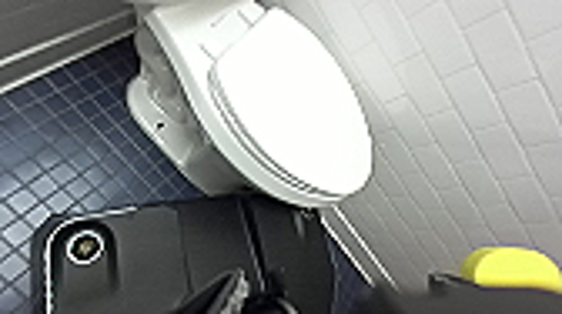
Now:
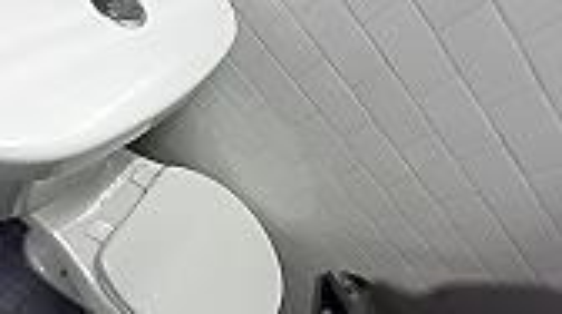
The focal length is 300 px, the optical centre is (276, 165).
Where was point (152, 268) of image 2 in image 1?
[257, 94]
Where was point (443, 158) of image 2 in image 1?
out of view
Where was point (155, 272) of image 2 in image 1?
[260, 99]
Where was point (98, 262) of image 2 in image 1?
[211, 75]
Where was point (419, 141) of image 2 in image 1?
out of view
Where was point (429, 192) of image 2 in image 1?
out of view
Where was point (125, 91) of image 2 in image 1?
out of view
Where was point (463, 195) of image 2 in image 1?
out of view
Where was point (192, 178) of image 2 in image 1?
[297, 26]
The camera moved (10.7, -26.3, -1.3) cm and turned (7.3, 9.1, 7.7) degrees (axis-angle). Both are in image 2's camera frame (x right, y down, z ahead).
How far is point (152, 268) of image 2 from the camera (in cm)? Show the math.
Match in image 1: (257, 94)
Lens distortion: small
Corrected for the turn = (257, 94) rotated by (-7.3, -9.1, -7.7) degrees = (202, 138)
Shift in y = 138 - 268 = -130 px
Pixels from centre = 138 - 165 = -27 px
Depth = (focal length * move down - pixels from centre * move ahead) / shift = (300 * (-26.3) - (-27) * (-1.3)) / (-130) = (-7890 - 35.1) / (-130) = -7925.1 / (-130) = 61.0 cm
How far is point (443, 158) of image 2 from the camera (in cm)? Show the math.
Match in image 1: out of view, so can't triangulate
Estimated depth ~ 54.8 cm
